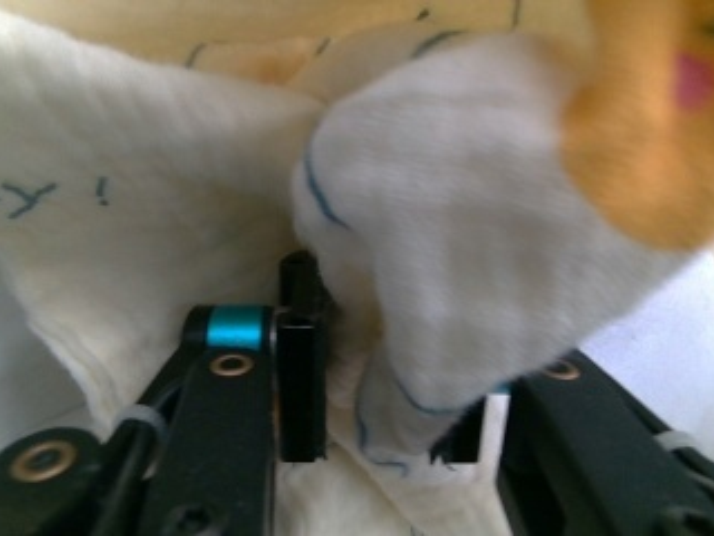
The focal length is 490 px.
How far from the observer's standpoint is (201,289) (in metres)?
0.090

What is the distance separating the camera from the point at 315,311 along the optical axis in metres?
0.077

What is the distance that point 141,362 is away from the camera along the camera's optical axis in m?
0.081

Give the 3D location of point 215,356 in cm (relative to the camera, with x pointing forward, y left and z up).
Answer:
(7.2, 2.2, -1.3)

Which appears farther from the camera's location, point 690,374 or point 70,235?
point 690,374

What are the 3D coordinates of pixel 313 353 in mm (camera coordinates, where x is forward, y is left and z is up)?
(75, 7, -13)

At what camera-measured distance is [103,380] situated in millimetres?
76

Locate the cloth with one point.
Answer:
(427, 224)

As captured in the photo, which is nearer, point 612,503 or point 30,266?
point 612,503

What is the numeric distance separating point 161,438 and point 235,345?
0.064ft

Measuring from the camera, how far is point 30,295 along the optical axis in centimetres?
7.4

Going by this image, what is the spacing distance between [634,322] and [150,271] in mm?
216

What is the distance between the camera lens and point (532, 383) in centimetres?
7.1

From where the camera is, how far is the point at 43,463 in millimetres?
52

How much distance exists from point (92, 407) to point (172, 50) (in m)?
0.070

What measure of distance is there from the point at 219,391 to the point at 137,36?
0.074m

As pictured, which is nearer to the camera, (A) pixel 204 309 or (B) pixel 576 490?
(B) pixel 576 490

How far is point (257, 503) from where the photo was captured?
48 mm
